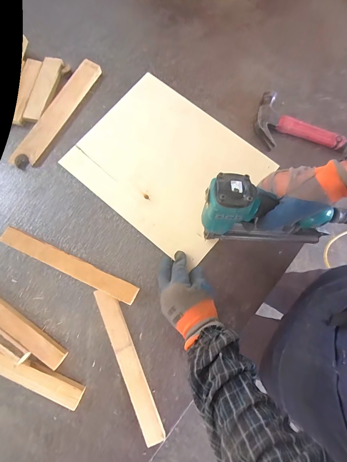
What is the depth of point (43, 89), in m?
0.559
